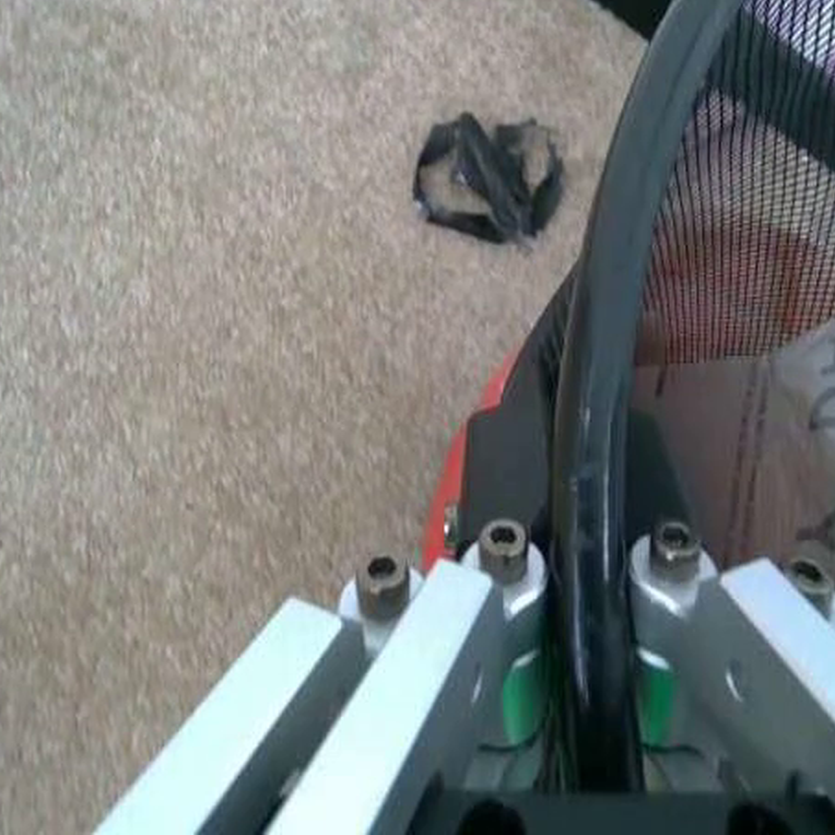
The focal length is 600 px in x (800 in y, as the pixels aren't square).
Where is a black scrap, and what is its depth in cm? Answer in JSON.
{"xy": [489, 166], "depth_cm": 37.3}
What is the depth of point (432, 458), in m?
0.326
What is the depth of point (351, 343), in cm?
32.2
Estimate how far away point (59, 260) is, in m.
0.280
